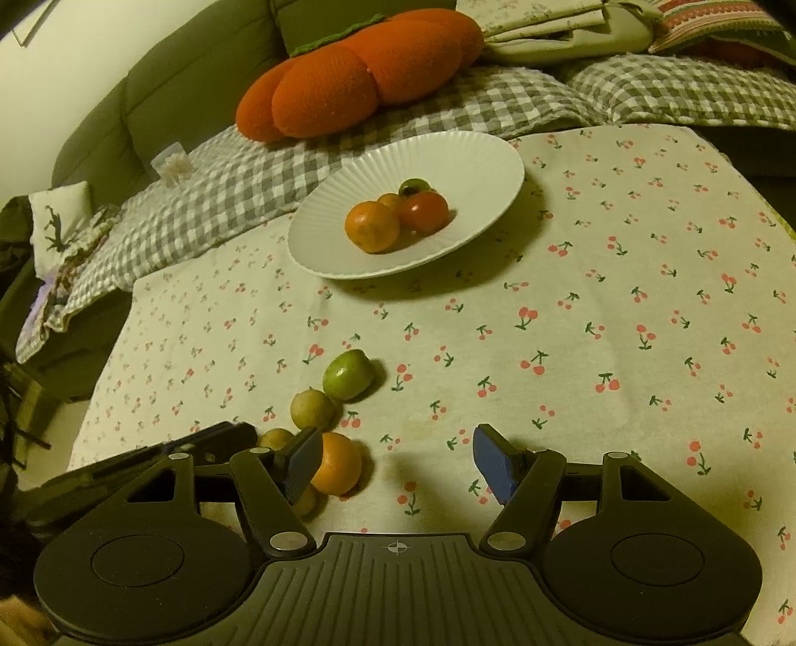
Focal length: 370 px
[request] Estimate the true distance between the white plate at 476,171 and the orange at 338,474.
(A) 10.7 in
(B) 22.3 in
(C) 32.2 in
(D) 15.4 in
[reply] A
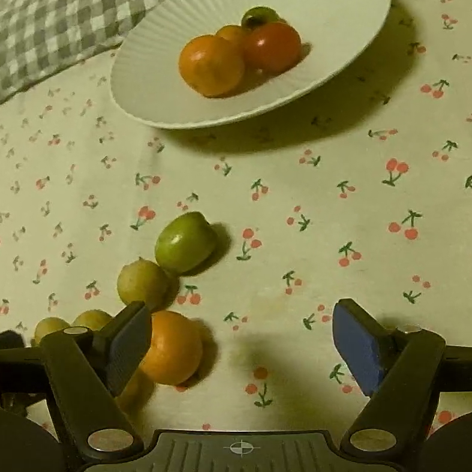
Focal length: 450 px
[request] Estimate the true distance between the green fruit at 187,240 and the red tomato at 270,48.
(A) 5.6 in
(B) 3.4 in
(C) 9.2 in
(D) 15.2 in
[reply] A
